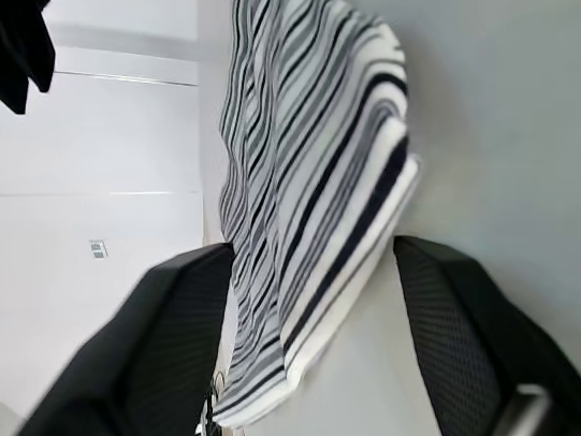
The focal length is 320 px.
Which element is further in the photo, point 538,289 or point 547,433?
point 538,289

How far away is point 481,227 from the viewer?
0.271 feet

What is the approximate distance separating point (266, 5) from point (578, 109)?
0.565 ft

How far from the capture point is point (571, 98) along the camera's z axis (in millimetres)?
70

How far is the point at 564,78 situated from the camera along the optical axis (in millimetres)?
71

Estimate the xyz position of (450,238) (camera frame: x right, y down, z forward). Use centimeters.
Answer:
(4.3, 0.6, 8.7)

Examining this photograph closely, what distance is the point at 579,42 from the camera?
0.226 ft

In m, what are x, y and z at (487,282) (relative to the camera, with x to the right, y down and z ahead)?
(0.040, 0.013, 0.066)

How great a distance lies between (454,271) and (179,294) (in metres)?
0.058

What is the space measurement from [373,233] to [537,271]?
40 mm

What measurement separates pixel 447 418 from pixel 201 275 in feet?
0.209

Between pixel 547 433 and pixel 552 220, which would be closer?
pixel 547 433

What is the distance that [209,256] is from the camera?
0.280 feet

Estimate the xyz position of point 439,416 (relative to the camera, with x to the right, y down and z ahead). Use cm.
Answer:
(3.4, 4.5, 7.2)

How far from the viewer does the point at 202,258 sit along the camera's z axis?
0.266 ft

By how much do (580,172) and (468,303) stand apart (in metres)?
0.037

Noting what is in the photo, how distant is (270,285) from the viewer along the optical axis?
7.36 inches

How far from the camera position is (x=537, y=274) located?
72 mm

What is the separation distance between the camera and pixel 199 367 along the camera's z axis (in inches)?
2.90
